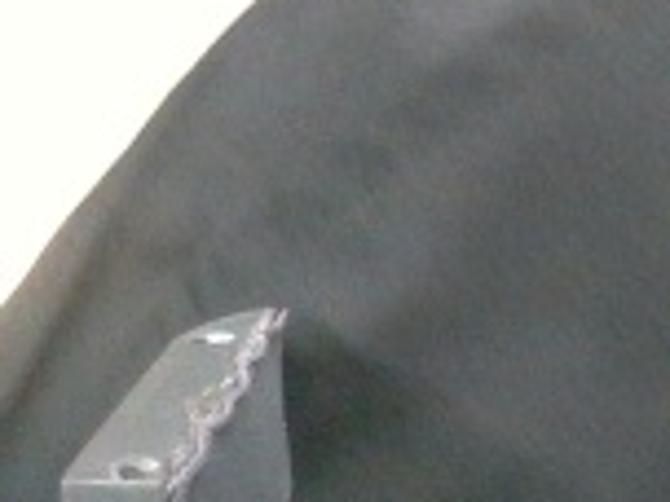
How far back from the lens is the spot at pixel 134,63?
A. 20.8 centimeters
B. 31.6 centimeters
Answer: A
I want to know how far the spot at pixel 6,103 is from the camera.
A. 21.0 centimeters
B. 6.5 centimeters
C. 11.7 centimeters
Answer: A
The spot at pixel 654,455 from the spot at pixel 517,363, distance?
A. 3.8 centimeters
B. 2.7 centimeters
Answer: B
depth check: the spot at pixel 6,292 beyond the spot at pixel 531,350?
A. Yes
B. No
Answer: A
Estimate the camera's range to the spot at pixel 654,455.
A. 13.5 centimeters
B. 7.3 centimeters
C. 4.0 centimeters
D. 2.2 centimeters
Answer: A
